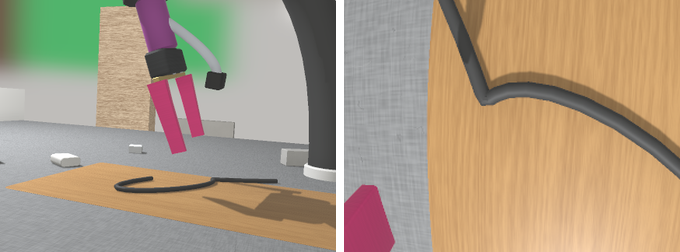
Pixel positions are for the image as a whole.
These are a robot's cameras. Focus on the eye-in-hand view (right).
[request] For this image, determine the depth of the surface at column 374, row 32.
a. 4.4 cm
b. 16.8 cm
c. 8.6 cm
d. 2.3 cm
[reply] b
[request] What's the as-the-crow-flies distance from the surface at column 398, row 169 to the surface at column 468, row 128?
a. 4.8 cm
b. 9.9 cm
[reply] a
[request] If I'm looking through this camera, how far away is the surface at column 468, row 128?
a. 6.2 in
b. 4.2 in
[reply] a
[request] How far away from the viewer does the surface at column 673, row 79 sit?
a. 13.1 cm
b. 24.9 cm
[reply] a
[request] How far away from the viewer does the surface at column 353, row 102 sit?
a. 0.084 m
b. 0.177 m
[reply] b
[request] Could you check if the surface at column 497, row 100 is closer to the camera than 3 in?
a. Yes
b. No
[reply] b
